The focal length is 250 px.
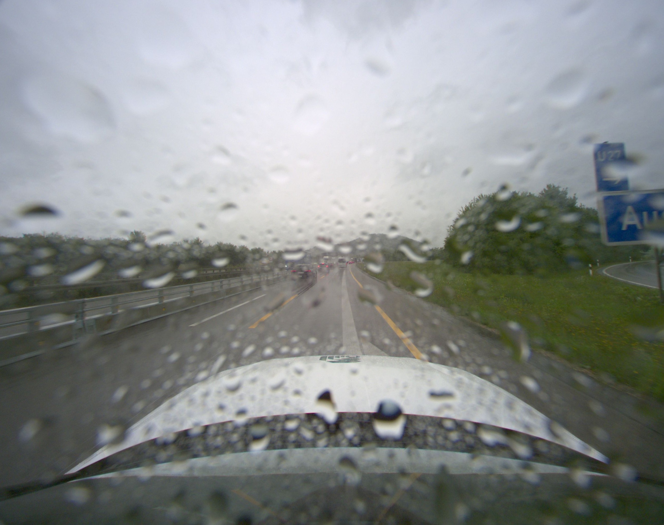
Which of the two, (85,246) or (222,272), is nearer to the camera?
(222,272)

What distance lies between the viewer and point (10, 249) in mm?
29703

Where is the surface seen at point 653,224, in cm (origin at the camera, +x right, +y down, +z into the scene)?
(563, -65, 441)

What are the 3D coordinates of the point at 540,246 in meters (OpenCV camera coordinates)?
(4.13, -0.30, 5.03)

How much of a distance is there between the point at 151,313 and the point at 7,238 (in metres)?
43.2

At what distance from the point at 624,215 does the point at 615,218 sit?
0.19 m

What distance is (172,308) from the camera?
7.61 m

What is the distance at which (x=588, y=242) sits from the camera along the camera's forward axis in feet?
15.7

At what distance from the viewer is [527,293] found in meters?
10.7

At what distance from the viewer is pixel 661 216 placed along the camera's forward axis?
173 inches

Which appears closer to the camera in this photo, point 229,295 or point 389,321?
point 389,321

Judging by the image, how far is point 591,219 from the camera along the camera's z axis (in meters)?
4.76

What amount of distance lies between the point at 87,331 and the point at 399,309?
25.0 ft

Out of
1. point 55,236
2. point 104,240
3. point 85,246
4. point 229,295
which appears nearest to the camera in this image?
point 229,295

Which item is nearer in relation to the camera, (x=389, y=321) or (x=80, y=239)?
(x=389, y=321)

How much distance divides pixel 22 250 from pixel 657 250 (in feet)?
168

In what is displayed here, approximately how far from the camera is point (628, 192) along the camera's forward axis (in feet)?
14.7

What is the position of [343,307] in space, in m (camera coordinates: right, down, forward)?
(0.22, 1.52, 8.24)

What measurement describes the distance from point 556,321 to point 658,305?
702 centimetres

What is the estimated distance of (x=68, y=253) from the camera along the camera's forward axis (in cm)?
3484

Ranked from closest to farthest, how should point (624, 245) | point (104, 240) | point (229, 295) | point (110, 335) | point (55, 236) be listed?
point (624, 245) < point (110, 335) < point (229, 295) < point (55, 236) < point (104, 240)

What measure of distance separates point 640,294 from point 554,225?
9.61 meters

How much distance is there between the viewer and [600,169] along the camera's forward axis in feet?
14.8
